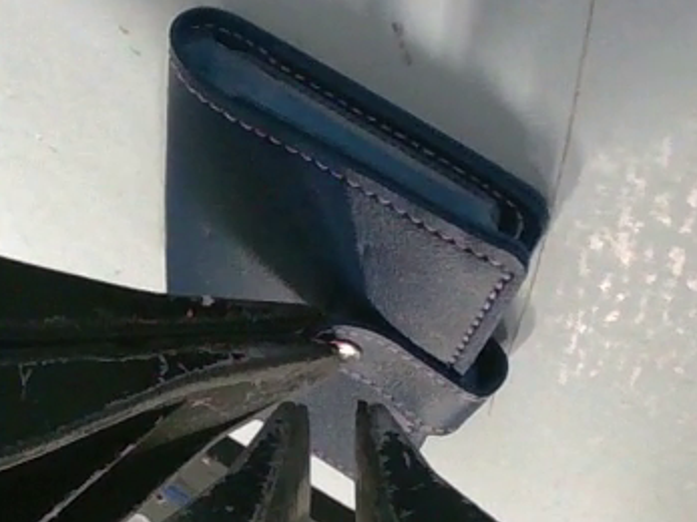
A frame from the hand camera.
**Question:** Report the depth value at point x=129, y=181. Reply in plain English.
**Answer:** In camera coordinates, point x=129, y=181 has a depth of 8.7 inches.

**Question:** Say how far point x=268, y=278 is from point x=187, y=41. Reply in plain English.
**Answer:** Going straight from point x=268, y=278 to point x=187, y=41 covers 2.0 inches.

**Question:** What is the depth value of point x=659, y=374? Reply in plain English.
**Answer:** Along the camera's viewing axis, point x=659, y=374 is 6.3 inches out.

**Question:** What's the depth to point x=268, y=278? Reply in plain English.
**Answer:** Relative to the camera, point x=268, y=278 sits at a depth of 7.2 inches.

**Question:** Find the distance between point x=187, y=41 and the camera. Reply in plain English.
**Answer:** Point x=187, y=41 is at a depth of 6.3 inches.

